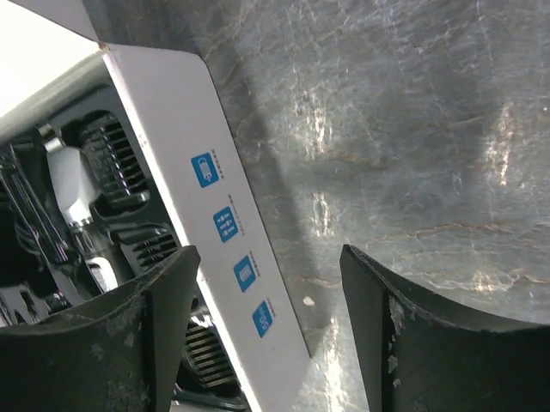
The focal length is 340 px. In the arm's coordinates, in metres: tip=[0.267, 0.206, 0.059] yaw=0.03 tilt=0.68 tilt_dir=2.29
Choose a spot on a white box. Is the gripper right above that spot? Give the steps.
White box: pixel (50, 63)
Spot straight below the gripper: (309, 216)
Error right in the image ≈ -0.100 m
Error up in the image ≈ 0.080 m
Image right, in the arm's axes = (cos(yaw), sin(yaw)) = (cos(0.03), sin(0.03)) = (1.000, 0.030)
Image up, in the arm's axes = (-sin(yaw), cos(yaw)) = (-0.030, 1.000)
Move = error right * image right + error up * image up = -0.100 * (1.000, 0.030) + 0.080 * (-0.030, 1.000) = (-0.102, 0.077) m
Target = tip + move = (0.267, 0.206) + (-0.102, 0.077) = (0.165, 0.283) m
Distance to move = sqrt((-0.102)^2 + 0.077^2) = 0.128 m
Lined up (within 0.02 m)? 0.128 >= 0.02, so no
